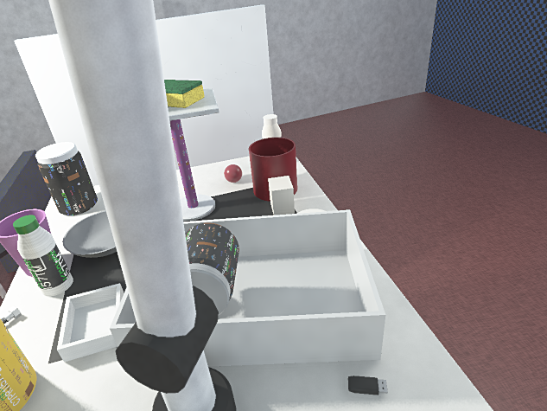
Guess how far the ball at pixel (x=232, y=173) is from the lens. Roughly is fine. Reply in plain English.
The camera is 806mm from the ball at pixel (x=232, y=173).
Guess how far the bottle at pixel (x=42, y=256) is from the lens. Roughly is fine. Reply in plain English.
The camera is 536mm from the bottle at pixel (x=42, y=256).
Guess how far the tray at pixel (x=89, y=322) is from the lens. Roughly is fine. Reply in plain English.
The camera is 519mm from the tray at pixel (x=89, y=322).
